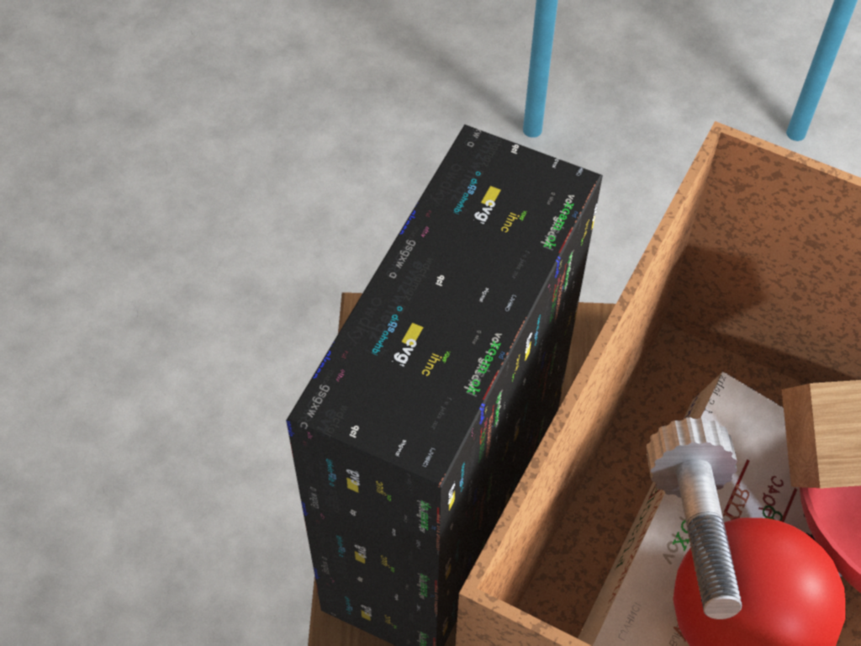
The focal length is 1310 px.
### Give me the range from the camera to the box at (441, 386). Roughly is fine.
around 494mm

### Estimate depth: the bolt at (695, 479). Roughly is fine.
around 570mm

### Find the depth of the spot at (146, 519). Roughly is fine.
around 1572mm

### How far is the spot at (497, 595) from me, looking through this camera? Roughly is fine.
around 560mm

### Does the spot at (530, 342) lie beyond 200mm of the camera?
yes

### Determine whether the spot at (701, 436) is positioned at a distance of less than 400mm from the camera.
no

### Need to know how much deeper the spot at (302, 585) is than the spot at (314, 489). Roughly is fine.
around 1000mm

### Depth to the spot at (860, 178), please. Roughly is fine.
around 594mm

